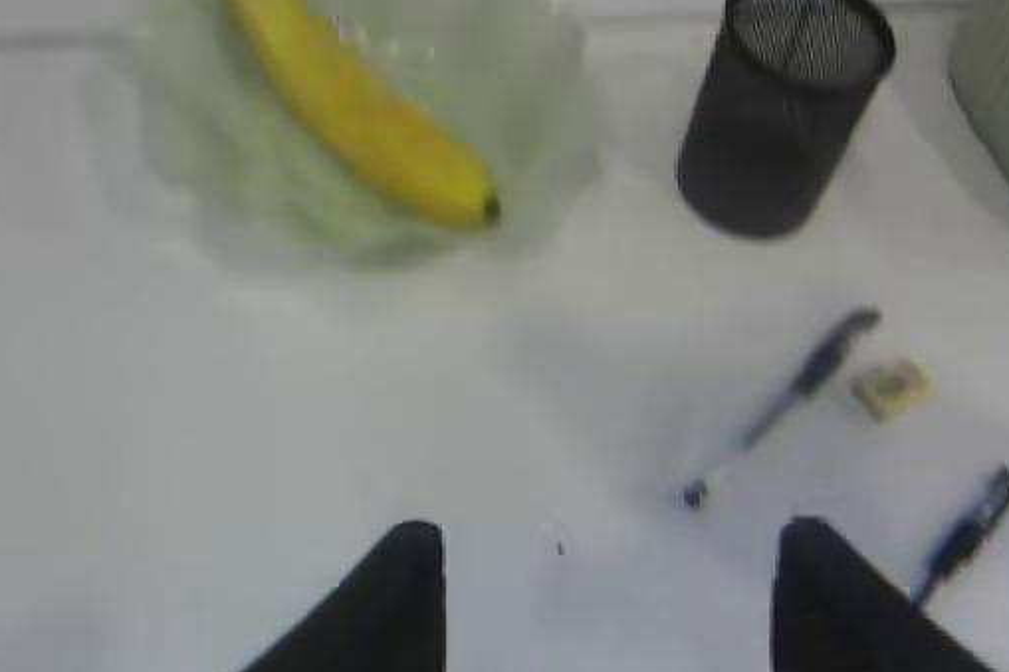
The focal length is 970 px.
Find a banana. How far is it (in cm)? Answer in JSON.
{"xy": [383, 137], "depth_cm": 44.8}
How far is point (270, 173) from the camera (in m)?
0.475
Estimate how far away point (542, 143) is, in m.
0.485
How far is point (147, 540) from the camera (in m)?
0.375
